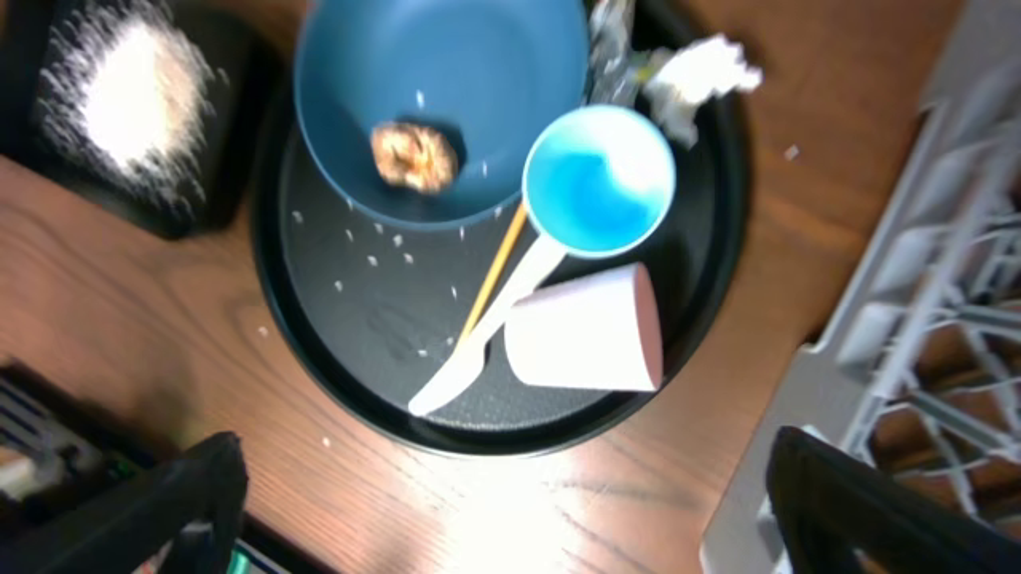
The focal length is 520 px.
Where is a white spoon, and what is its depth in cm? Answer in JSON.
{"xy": [463, 367], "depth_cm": 38.1}
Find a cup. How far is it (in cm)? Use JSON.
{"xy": [583, 342], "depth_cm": 29.2}
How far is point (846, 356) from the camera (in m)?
0.263
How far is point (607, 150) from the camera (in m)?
0.304
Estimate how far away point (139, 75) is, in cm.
45.5
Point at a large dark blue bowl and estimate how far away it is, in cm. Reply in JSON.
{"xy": [466, 66], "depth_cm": 36.9}
